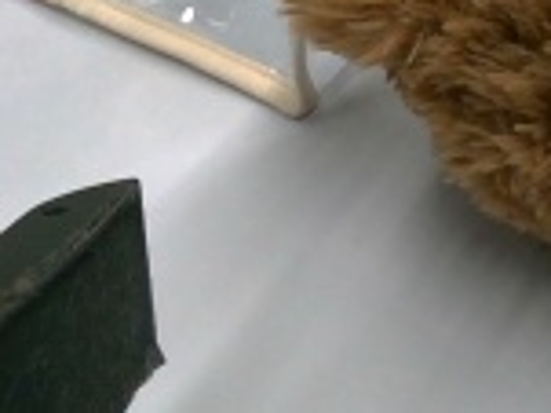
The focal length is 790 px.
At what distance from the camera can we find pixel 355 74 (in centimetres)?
27.1

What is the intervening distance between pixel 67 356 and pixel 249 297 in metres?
0.14

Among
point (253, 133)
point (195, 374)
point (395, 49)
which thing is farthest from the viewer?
point (253, 133)

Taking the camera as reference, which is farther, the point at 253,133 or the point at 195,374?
the point at 253,133

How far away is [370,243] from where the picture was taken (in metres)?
0.23

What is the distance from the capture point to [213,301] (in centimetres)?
22.2

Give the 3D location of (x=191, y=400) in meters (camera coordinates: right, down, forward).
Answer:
(-0.019, 0.047, 0.205)

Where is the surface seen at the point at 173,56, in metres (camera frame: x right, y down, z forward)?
(-0.034, -0.053, 0.286)

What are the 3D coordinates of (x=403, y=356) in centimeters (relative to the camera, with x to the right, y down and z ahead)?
(3.3, 3.8, 20.3)

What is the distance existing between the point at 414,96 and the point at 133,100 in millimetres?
140

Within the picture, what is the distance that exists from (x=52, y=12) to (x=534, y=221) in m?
0.22

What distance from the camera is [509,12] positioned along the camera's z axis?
13.5 centimetres

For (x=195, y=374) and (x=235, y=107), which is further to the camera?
(x=235, y=107)

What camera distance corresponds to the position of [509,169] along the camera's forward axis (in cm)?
15.1

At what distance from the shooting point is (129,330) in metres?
0.09

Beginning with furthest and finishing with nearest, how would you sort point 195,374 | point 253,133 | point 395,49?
point 253,133
point 195,374
point 395,49

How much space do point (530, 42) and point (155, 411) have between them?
0.13 m

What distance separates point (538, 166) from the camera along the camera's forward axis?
0.14 meters

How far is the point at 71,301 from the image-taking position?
0.256ft

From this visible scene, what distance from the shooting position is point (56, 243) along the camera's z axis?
0.08 meters

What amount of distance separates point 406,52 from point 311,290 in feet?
0.28

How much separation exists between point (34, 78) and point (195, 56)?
0.06 metres

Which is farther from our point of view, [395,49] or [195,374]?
[195,374]
